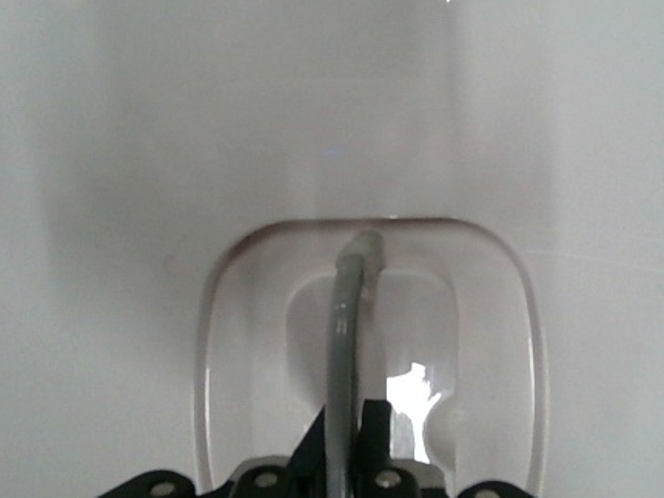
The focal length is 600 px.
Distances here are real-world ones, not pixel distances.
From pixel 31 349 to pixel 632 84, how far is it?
0.176m

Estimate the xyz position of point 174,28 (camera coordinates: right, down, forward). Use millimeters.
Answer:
(-39, -55, 150)

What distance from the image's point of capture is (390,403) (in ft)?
0.546

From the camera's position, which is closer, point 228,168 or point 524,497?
point 524,497

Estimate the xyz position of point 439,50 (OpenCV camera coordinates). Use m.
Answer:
(0.028, -0.051, 0.149)

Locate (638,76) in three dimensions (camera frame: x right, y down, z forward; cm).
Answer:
(7.9, -4.4, 14.5)

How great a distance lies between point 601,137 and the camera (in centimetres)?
15.1

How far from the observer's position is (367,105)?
15.4cm

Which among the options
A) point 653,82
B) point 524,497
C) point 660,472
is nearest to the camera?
point 524,497

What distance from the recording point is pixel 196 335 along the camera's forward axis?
17.2cm

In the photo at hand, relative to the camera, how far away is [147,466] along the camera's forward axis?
0.592ft

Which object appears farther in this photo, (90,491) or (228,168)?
(90,491)

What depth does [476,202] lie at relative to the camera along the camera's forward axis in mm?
159

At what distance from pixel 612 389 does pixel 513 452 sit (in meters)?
0.033

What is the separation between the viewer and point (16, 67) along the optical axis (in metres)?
0.151

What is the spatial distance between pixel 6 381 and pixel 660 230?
18.4 centimetres

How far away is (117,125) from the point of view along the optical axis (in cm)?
15.9

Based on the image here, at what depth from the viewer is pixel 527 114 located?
15.2cm

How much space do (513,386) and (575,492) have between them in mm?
38

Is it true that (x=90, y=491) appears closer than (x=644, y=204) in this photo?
No

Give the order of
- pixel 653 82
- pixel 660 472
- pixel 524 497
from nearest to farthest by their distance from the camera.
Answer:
pixel 524 497 < pixel 653 82 < pixel 660 472

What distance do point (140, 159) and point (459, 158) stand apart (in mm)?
84

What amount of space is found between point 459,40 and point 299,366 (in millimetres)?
97
